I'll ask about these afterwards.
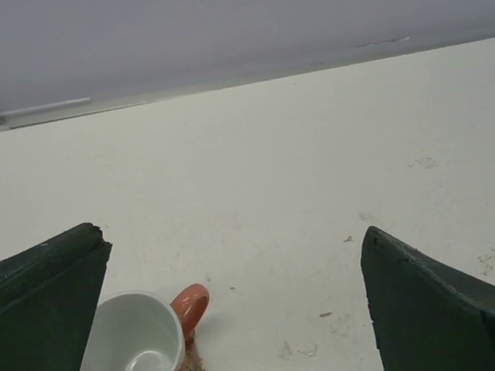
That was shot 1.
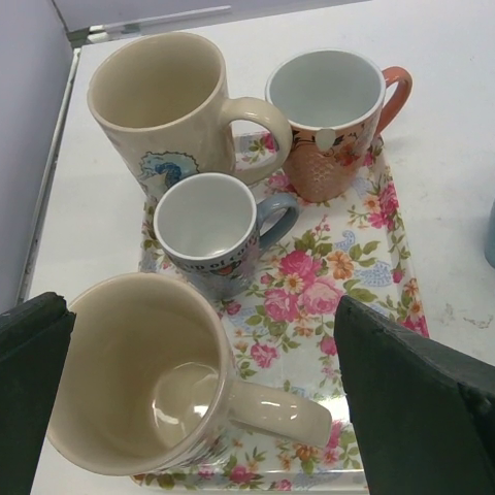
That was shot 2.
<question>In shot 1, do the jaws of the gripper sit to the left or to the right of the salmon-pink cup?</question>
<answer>right</answer>
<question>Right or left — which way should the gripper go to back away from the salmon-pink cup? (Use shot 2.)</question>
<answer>left</answer>
